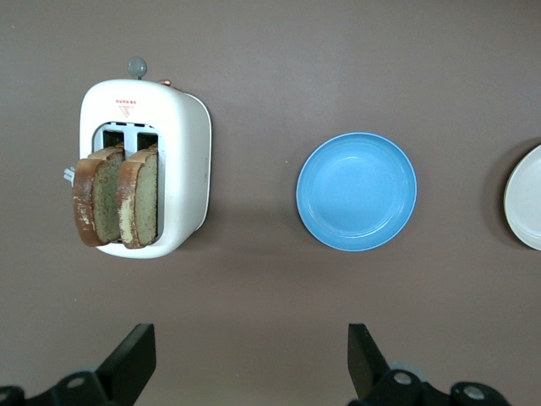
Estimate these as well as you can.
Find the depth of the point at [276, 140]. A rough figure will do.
55 cm
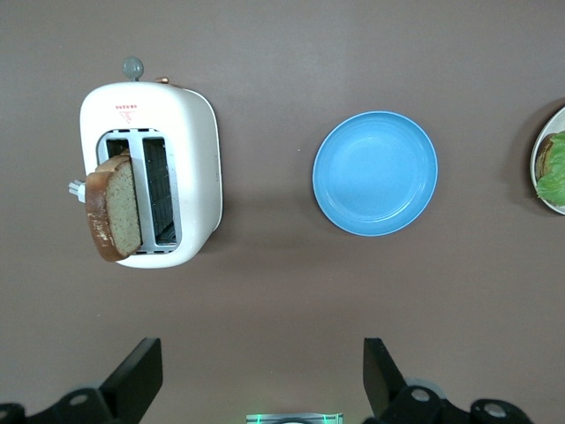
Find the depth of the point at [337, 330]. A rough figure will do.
64 cm
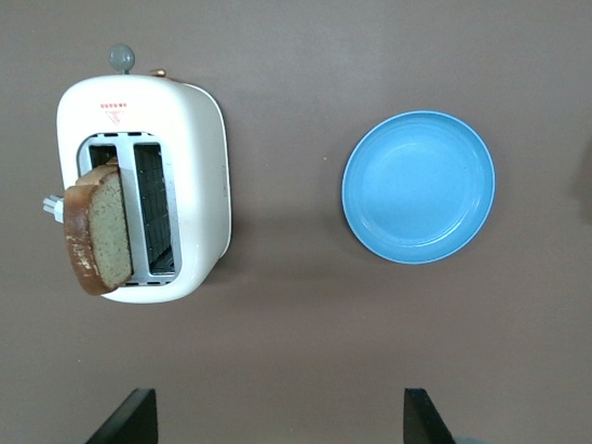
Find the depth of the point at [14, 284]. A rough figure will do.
60 cm
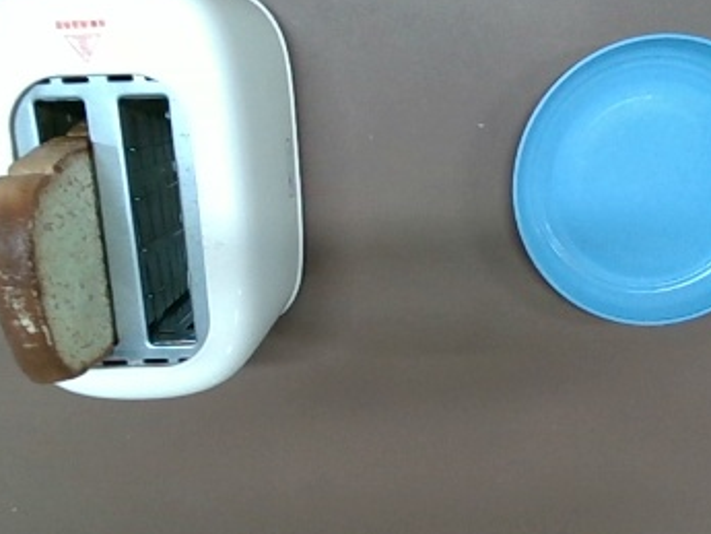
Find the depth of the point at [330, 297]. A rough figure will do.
59 cm
